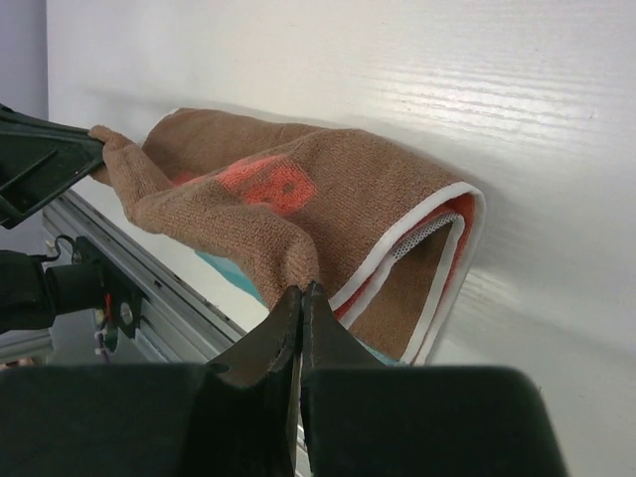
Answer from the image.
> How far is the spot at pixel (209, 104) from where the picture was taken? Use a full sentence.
Along the camera's viewing axis, the spot at pixel (209, 104) is 340 millimeters out.
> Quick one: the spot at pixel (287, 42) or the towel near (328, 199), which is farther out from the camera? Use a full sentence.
Looking at the towel near (328, 199) and the spot at pixel (287, 42), the one further back is the spot at pixel (287, 42).
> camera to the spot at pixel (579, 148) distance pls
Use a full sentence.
In this image, the depth of the spot at pixel (579, 148) is roughly 162 millimeters.
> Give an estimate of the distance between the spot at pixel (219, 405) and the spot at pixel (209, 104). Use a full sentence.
The distance of the spot at pixel (219, 405) from the spot at pixel (209, 104) is about 342 millimeters.
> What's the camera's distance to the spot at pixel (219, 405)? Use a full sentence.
The spot at pixel (219, 405) lies at roughly 38 millimeters from the camera.
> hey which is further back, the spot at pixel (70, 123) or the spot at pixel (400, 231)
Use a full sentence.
Comparing how far the spot at pixel (70, 123) and the spot at pixel (400, 231) are from the camera, the farther is the spot at pixel (70, 123).
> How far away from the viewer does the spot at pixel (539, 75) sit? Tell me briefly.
The spot at pixel (539, 75) sits 170 millimeters from the camera.
